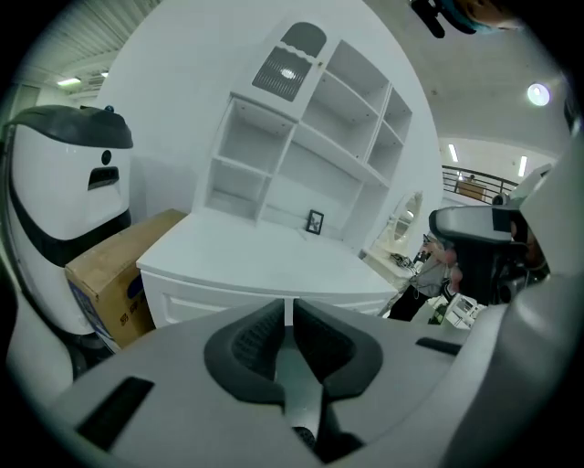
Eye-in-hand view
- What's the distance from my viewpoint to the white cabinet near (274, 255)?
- The camera is 0.499 metres from the white cabinet near (274, 255).
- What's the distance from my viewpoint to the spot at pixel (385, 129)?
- The camera is 0.661 metres from the spot at pixel (385, 129).
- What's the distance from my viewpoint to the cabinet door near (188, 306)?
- The camera is 0.276 metres from the cabinet door near (188, 306).
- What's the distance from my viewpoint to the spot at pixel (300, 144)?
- The camera is 0.780 metres from the spot at pixel (300, 144).
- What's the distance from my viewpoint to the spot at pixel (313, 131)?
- The camera is 0.542 metres from the spot at pixel (313, 131).
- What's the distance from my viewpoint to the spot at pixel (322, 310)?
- The camera is 0.082 metres from the spot at pixel (322, 310).
